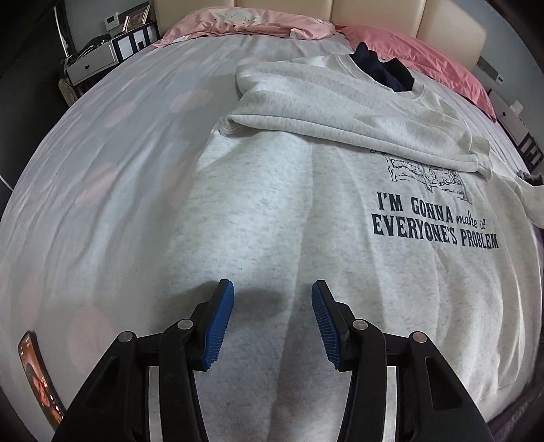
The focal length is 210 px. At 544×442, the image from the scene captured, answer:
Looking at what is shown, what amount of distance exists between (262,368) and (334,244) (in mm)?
99

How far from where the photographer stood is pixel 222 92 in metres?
0.257

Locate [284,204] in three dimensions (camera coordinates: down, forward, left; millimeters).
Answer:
(-19, 160, -10)

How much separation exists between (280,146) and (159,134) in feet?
0.505

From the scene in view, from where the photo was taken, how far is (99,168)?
0.189 m

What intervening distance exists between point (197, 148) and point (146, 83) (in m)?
0.313

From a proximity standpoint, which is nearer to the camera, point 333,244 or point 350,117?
point 333,244

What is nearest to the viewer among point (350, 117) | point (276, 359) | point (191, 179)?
point (276, 359)

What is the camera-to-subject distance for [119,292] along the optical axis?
0.128 m

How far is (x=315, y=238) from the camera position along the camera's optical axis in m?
0.151

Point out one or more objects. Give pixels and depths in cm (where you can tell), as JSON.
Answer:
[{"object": "light grey sweatshirt", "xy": [305, 217], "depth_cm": 16.0}, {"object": "phone", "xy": [39, 377]}, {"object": "dark garment", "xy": [384, 71], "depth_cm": 26.9}]

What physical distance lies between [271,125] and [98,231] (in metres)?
0.200

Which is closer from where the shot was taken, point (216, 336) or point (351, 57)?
point (216, 336)

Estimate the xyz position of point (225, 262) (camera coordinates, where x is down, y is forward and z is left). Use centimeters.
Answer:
(2.0, 12.6, 2.9)

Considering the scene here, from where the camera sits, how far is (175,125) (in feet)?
0.717

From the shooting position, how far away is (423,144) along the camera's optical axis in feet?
0.691

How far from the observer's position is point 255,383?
10.4cm

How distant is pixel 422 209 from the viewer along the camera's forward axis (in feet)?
0.552
